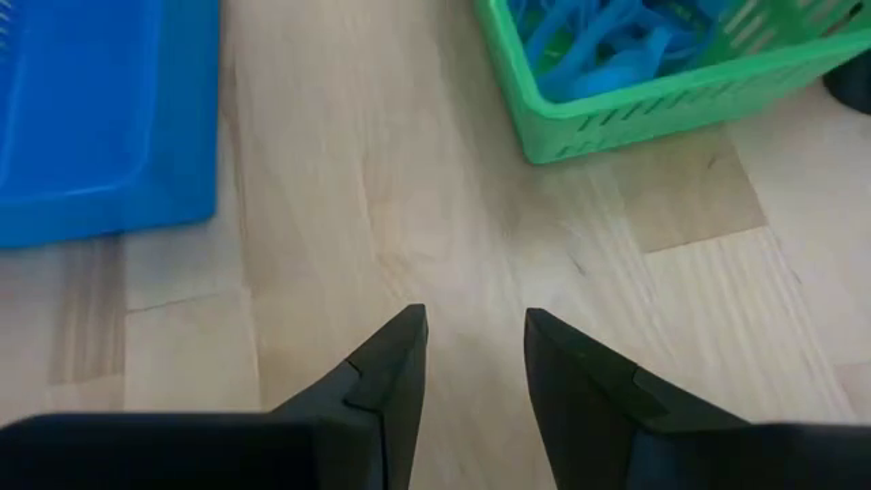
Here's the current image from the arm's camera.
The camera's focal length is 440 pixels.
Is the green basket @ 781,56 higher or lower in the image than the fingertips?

higher

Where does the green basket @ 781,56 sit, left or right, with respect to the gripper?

right

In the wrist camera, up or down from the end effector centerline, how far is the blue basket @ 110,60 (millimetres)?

64 mm up

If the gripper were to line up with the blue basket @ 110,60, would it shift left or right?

left

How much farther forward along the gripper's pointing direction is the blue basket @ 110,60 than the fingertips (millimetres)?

approximately 109 mm

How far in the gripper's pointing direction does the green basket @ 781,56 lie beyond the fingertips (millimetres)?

approximately 29 mm

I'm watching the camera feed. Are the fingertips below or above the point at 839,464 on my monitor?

above

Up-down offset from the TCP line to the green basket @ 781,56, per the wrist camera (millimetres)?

62 mm up

